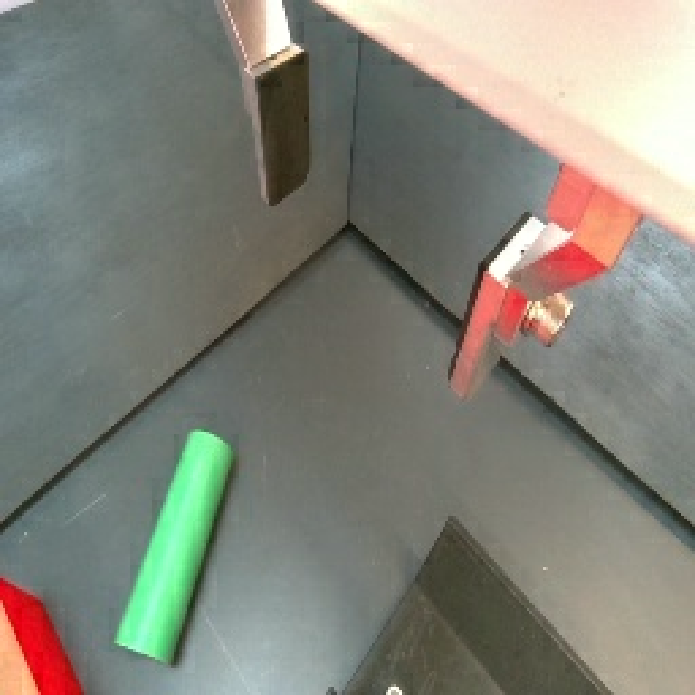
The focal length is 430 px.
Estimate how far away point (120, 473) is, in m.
0.300
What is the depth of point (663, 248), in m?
0.284
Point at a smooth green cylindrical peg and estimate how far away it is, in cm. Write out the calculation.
Position in the image: (153, 620)
Edge pixels: (152, 536), (204, 553)
Apparent size = √((204 − 152)² + (553 − 536)²) = 55 px
Physical size ≈ 3.1 cm
Depth = focal length × physical size ÷ apparent size = 430 × 3.1 ÷ 55 = 24.2 cm
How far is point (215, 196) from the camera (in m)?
0.339
